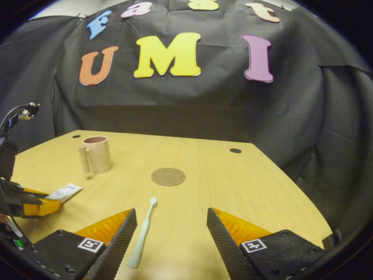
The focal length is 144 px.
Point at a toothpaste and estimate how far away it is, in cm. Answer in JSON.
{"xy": [64, 192], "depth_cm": 23.6}
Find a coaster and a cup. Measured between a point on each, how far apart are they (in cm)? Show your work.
Coaster: at (168, 176), depth ≈ 35.0 cm
Cup: at (96, 154), depth ≈ 32.1 cm
Gap across the image ≈ 19.0 cm
Depth gap = 35.0 - 32.1 = 2.9 cm
Straight-line distance = √(gap across the image² + depth gap²) = √(19.0² + 2.9²) = 19.2 cm
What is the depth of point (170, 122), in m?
0.689
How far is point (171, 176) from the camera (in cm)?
35.1
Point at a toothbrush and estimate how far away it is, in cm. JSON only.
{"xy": [142, 235], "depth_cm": 17.2}
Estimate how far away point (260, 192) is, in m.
0.282
